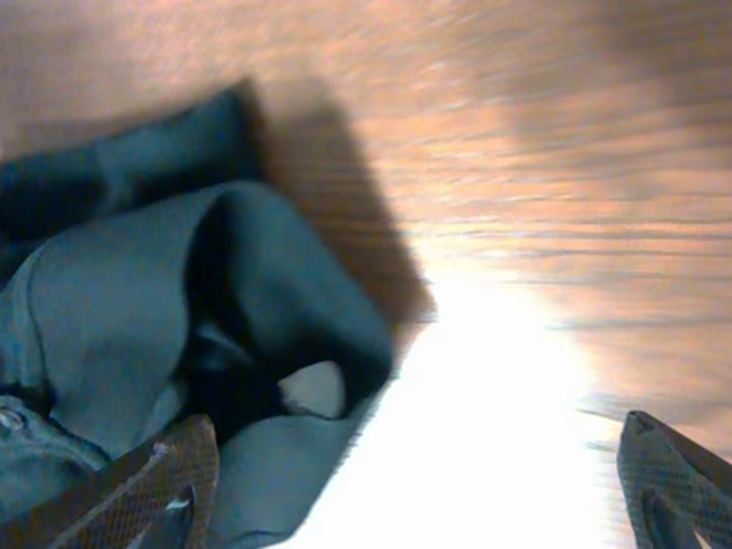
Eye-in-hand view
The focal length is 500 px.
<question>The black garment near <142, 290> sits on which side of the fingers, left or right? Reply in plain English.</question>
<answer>The side of the gripper that the black garment near <142, 290> is on is the left.</answer>
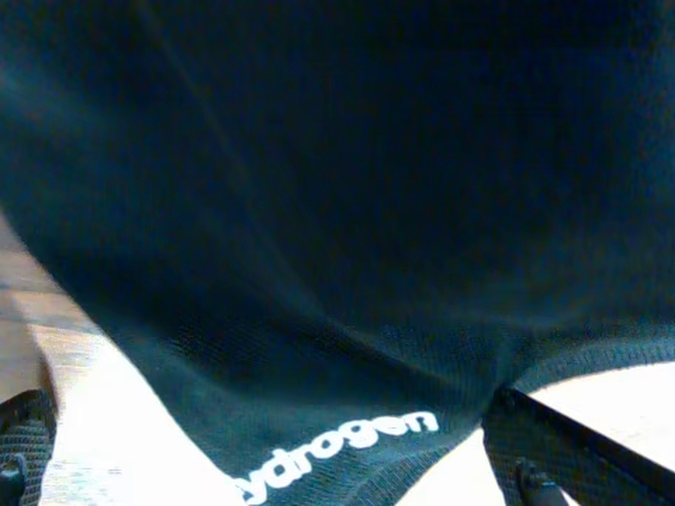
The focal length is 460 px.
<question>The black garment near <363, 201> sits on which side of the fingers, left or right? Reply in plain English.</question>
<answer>The side of the gripper that the black garment near <363, 201> is on is the right.</answer>
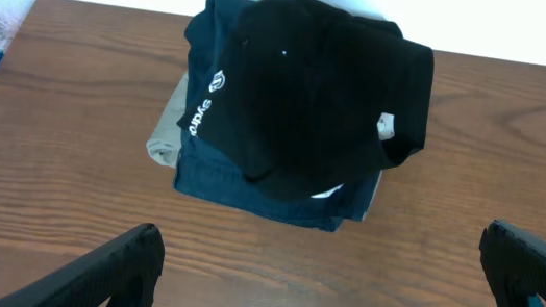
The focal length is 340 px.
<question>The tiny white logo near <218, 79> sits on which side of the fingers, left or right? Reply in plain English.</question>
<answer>The side of the gripper that the tiny white logo near <218, 79> is on is the left.</answer>
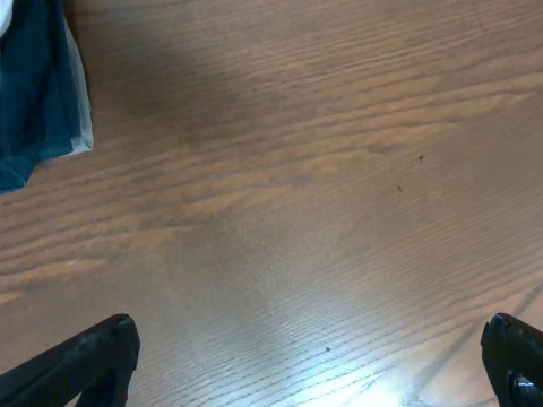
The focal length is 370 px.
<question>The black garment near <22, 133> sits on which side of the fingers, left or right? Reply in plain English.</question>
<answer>The side of the gripper that the black garment near <22, 133> is on is the left.</answer>
